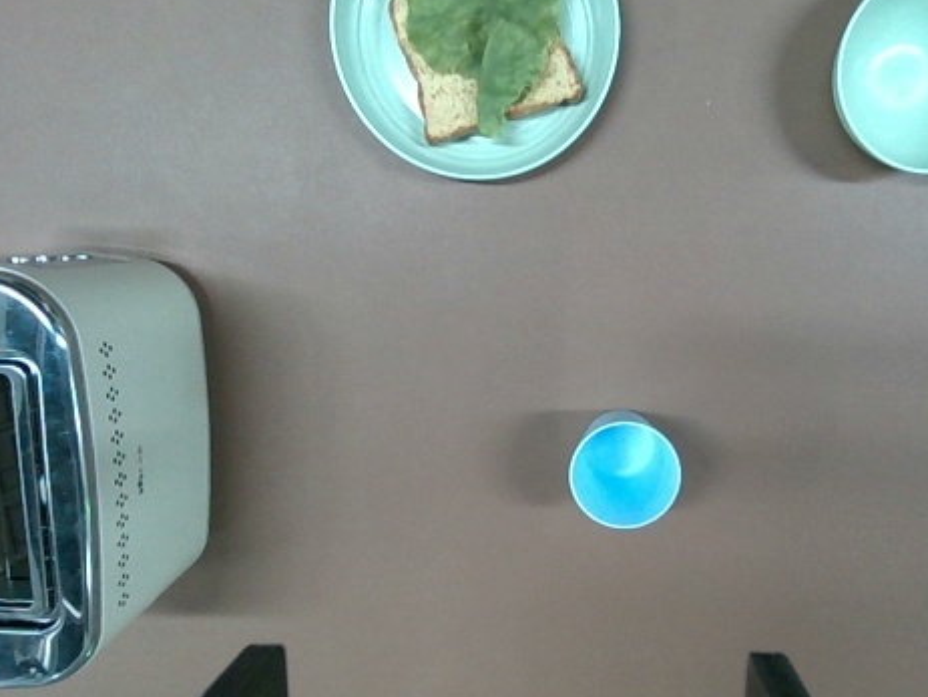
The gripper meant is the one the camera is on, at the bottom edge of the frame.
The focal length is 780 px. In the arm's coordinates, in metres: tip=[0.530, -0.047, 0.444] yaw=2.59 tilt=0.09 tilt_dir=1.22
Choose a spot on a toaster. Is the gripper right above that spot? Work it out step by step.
Toaster: at (63, 380)
Where the gripper would land: (543, 380)
Error right in the image: about -0.261 m
Error up in the image: about 0.032 m
Image right, in the arm's axes = (cos(yaw), sin(yaw)) = (cos(2.59), sin(2.59)) = (-0.852, 0.524)
Image up, in the arm's axes = (-sin(yaw), cos(yaw)) = (-0.524, -0.852)
Move = error right * image right + error up * image up = -0.261 * (-0.852, 0.524) + 0.032 * (-0.524, -0.852) = (0.206, -0.164) m
Goal = tip + move = (0.530, -0.047) + (0.206, -0.164) = (0.736, -0.211) m
Distance to move = sqrt(0.206^2 + (-0.164)^2) = 0.263 m
Lined up (within 0.02 m)? 0.263 >= 0.02, so no
